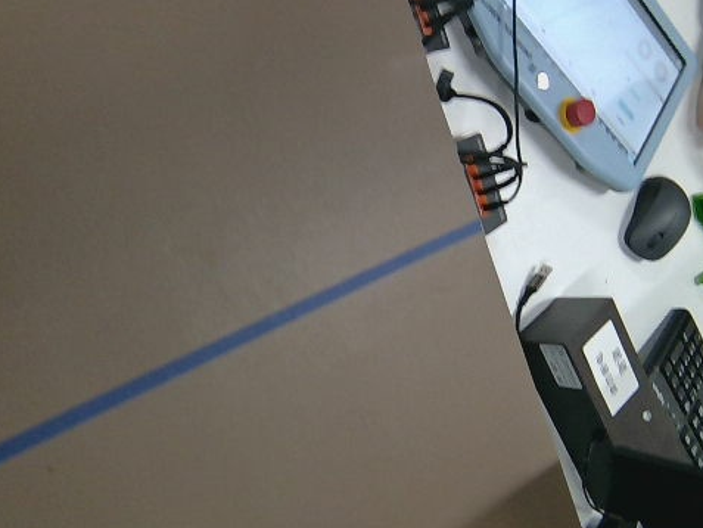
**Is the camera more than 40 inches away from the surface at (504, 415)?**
no

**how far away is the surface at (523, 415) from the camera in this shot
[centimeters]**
Close to 54.8 centimeters.

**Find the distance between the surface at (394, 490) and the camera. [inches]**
About 18.9 inches from the camera.

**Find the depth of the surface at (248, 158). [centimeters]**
Estimated at 43.5 centimeters.

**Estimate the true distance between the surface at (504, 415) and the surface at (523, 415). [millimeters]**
Around 21 millimeters.

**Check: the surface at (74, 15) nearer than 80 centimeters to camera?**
yes

